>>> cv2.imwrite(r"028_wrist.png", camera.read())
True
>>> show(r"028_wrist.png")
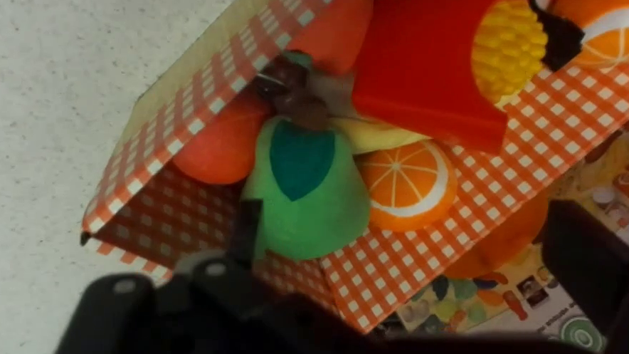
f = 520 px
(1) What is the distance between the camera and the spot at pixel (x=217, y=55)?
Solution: The spot at pixel (x=217, y=55) is at a depth of 20.6 centimetres.
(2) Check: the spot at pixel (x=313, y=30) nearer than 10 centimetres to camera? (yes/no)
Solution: No
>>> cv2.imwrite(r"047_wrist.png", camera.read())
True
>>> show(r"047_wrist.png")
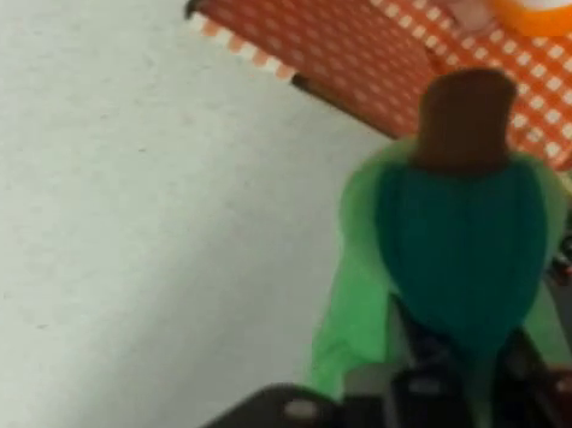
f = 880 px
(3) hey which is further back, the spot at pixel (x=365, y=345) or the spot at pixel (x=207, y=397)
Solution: Between the spot at pixel (x=207, y=397) and the spot at pixel (x=365, y=345), the one that lies farther from the camera is the spot at pixel (x=207, y=397).
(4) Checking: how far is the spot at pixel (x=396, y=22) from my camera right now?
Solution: The range from the camera to the spot at pixel (x=396, y=22) is 41.0 centimetres.
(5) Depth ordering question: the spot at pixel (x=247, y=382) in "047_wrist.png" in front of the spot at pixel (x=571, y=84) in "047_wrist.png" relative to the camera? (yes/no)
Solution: No
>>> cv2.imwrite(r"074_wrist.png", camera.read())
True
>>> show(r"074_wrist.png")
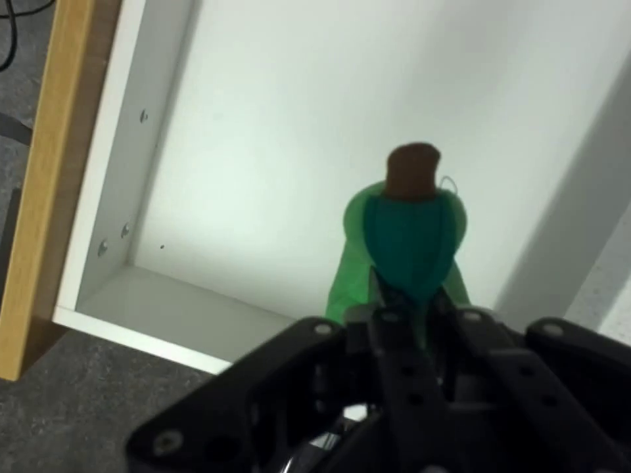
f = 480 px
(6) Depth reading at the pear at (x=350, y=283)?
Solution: The pear at (x=350, y=283) lies at roughly 17.8 centimetres from the camera.
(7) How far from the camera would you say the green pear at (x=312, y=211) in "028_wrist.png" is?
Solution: In camera coordinates, the green pear at (x=312, y=211) in "028_wrist.png" has a depth of 24.5 centimetres.
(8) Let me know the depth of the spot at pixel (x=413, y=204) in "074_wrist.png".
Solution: The depth of the spot at pixel (x=413, y=204) in "074_wrist.png" is 15.5 centimetres.
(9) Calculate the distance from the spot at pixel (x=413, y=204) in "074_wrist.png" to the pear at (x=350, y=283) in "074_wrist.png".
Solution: Going straight from the spot at pixel (x=413, y=204) in "074_wrist.png" to the pear at (x=350, y=283) in "074_wrist.png" covers 4.1 centimetres.
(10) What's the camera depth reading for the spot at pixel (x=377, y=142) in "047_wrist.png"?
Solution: From the look of it, the spot at pixel (x=377, y=142) in "047_wrist.png" is 46.4 centimetres from the camera.
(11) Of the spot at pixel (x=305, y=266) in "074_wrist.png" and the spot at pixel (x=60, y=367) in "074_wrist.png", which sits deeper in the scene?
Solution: Ranking the spot at pixel (x=305, y=266) in "074_wrist.png" and the spot at pixel (x=60, y=367) in "074_wrist.png" by depth, the farther comes out as the spot at pixel (x=60, y=367) in "074_wrist.png".
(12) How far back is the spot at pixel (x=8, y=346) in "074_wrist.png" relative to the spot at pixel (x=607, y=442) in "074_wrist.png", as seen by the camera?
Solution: Behind the spot at pixel (x=607, y=442) in "074_wrist.png", at a greater camera distance, sits the spot at pixel (x=8, y=346) in "074_wrist.png", by 22.0 centimetres.
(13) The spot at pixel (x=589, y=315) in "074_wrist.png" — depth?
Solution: The camera sees the spot at pixel (x=589, y=315) in "074_wrist.png" at a depth of 25.5 centimetres.
